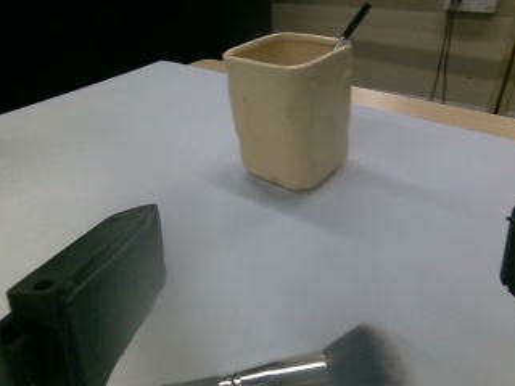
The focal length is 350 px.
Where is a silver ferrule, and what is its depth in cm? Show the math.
Location: (300, 370)
Edge pixels: (242, 369), (325, 369)
Size in the image = 325 - 242 = 83 px
Real size ≈ 4.0 cm
Depth = focal length × real size / size in the image = 350 × 4.0 / 83 = 16.9 cm
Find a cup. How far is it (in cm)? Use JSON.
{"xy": [287, 71], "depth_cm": 23.3}
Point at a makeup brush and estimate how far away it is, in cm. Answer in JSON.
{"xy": [356, 362], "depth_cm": 16.3}
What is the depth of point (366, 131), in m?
0.382
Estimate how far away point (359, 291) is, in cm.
21.6
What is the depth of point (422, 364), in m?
0.178
